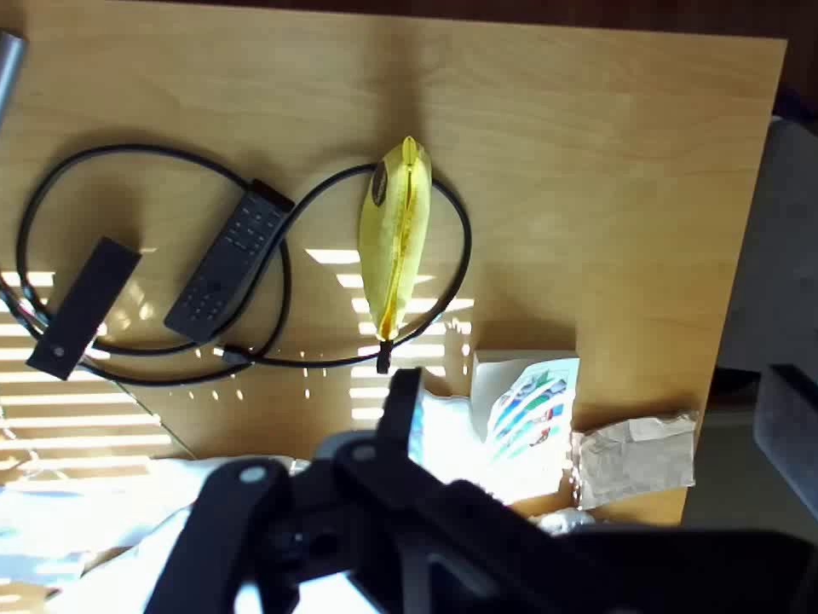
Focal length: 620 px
- how far away is the yellow banana-shaped pouch at [396, 239] from the camera in this shot
Answer in inches. Reply in plain English.
- It's 23.7 inches away.
- How far from the camera would you say the smooth plain bar at [84, 309] is? Answer in inches. Reply in plain English.
- It's about 23.6 inches away.
- distance from camera to the remote at [225, 265]? Answer in inches. Reply in plain English.
- I'd say 24.6 inches.
- How far back from the lens is the wooden counter at [610, 153]? Answer in inches. Reply in plain English.
- 26.5 inches from the camera.
- Length of the smooth plain bar at [84, 309]? Answer in inches. Reply in plain English.
- Roughly 5.5 inches.
